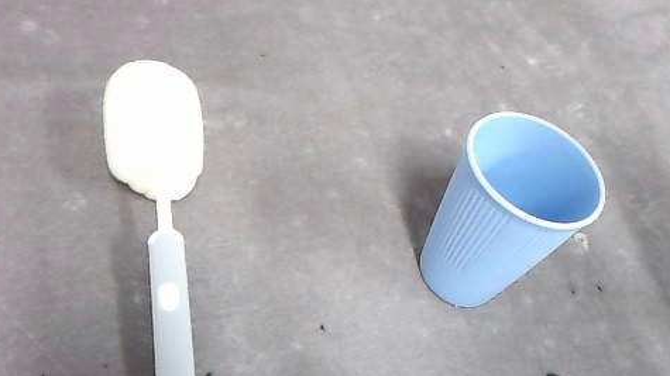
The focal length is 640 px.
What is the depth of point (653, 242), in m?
0.519
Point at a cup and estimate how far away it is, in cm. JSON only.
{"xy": [525, 185], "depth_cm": 40.1}
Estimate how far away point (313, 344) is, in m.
0.371
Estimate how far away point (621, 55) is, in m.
0.675
